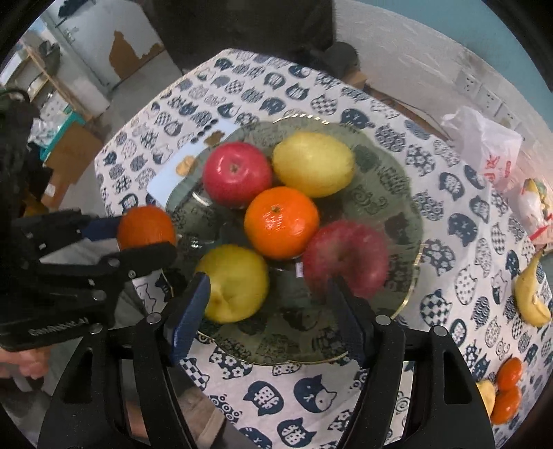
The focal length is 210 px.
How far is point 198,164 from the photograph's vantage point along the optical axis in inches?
9.15

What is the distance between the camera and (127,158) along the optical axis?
0.320 m

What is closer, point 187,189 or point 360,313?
point 360,313

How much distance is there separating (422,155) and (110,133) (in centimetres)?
174.3

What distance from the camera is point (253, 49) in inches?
19.17

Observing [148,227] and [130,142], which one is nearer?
[148,227]

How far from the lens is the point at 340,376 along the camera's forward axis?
145 mm

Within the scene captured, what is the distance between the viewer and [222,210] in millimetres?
251

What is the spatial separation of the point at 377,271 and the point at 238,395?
17.0cm

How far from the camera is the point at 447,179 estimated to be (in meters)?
0.183

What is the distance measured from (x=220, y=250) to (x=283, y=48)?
719mm

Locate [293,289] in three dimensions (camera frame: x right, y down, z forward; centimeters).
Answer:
(2.6, 6.4, 19.9)

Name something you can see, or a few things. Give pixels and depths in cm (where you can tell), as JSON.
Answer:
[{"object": "banana", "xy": [531, 294]}, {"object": "green-yellow pear", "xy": [235, 282], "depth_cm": 15.7}, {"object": "yellow pear", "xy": [313, 164], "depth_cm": 17.9}, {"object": "glass plate", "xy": [387, 166]}, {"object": "white plastic bag", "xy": [484, 142]}, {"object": "bright orange", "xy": [282, 221], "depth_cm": 16.9}]

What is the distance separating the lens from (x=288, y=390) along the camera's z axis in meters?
0.153

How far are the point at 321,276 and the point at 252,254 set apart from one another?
0.202 feet

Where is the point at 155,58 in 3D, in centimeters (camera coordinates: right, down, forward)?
(-119.0, -175.6, 152.1)

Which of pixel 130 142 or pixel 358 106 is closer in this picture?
pixel 358 106

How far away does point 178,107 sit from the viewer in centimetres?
33.9
